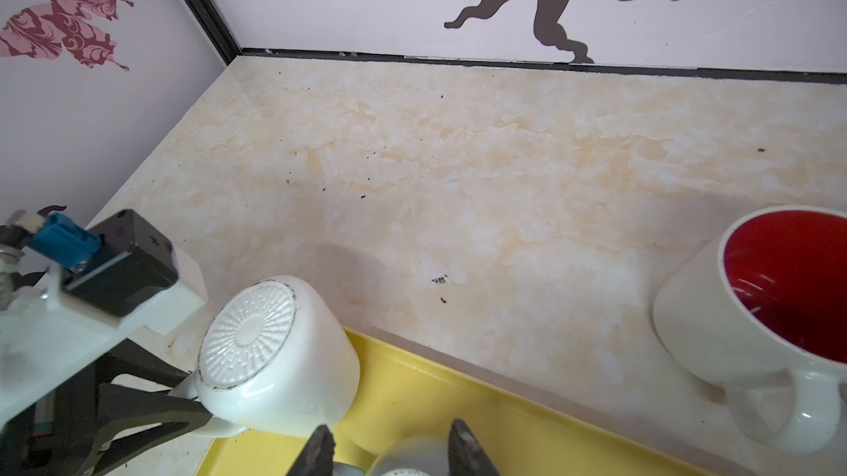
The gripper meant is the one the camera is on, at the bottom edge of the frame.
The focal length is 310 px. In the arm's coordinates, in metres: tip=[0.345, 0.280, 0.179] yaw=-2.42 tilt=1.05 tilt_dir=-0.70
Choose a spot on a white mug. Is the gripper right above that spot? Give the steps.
White mug: pixel (737, 345)
Going straight down, the gripper lands at: (425, 455)
Gap right in the image ≈ 0.168 m
Gap up in the image ≈ 0.050 m
Image right, in the arm's axes = (cos(yaw), sin(yaw)) = (cos(-2.42), sin(-2.42)) = (-0.751, -0.661)
Image up, in the arm's axes = (-sin(yaw), cos(yaw)) = (0.661, -0.751)
Move = gap right × image right + gap up × image up = 0.168 × (-0.751, -0.661) + 0.050 × (0.661, -0.751) = (-0.093, -0.149) m
Goal = tip + move = (0.345, 0.280) + (-0.093, -0.149) = (0.252, 0.131) m
Distance to move = √((-0.093)² + (-0.149)²) = 0.176 m
Lined up (within 0.02 m)? 0.176 ≥ 0.02, so no
